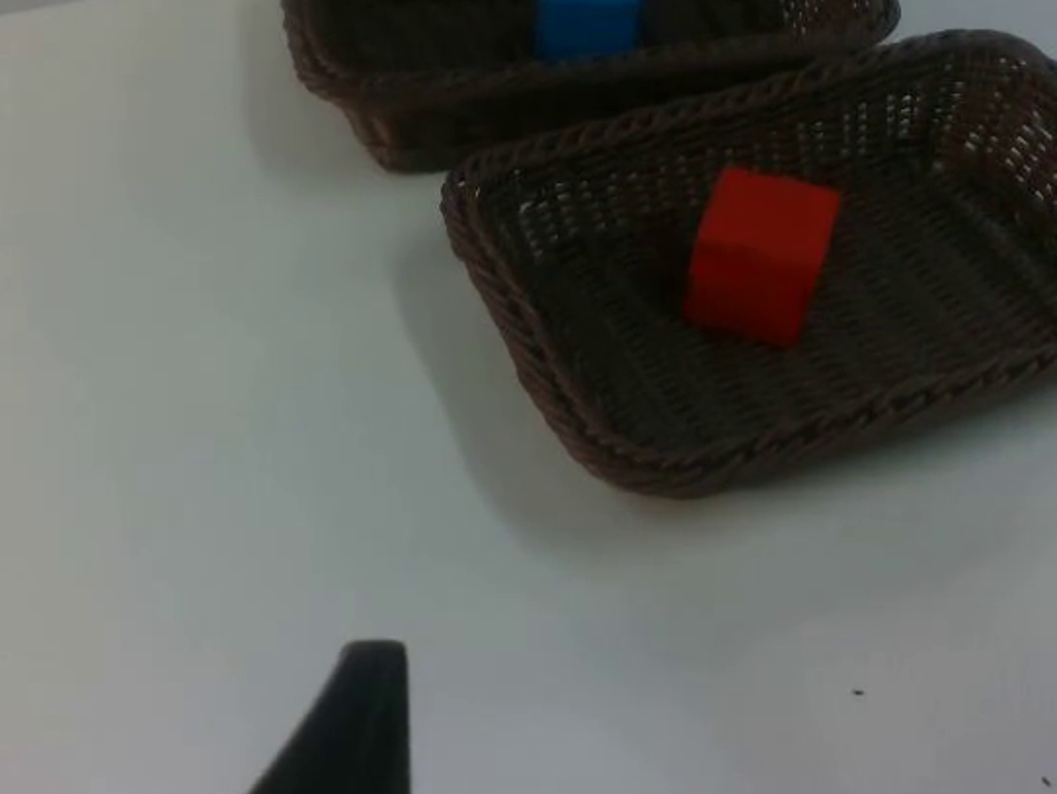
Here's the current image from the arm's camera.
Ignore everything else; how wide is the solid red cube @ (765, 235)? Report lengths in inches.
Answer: Just about 1.9 in.
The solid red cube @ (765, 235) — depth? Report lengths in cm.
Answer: Roughly 48.3 cm from the viewpoint.
